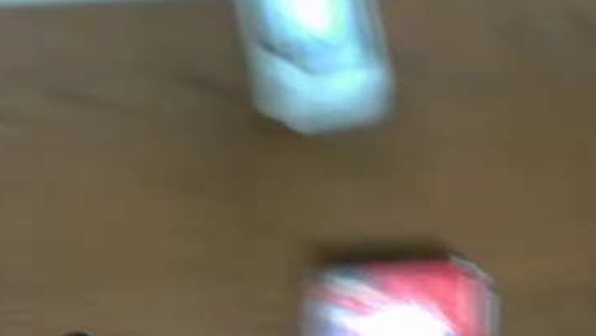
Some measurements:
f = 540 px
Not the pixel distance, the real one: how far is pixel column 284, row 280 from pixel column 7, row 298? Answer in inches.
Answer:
My estimate is 7.9 in.
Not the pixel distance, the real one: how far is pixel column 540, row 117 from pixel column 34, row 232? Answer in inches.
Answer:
My estimate is 17.9 in.
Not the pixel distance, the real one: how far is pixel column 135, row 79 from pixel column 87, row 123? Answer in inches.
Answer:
My estimate is 2.2 in.
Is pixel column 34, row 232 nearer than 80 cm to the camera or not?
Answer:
yes
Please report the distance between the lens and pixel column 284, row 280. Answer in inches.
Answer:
17.0 in, roughly.
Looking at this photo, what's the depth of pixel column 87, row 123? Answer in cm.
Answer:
I'd say 46.8 cm.
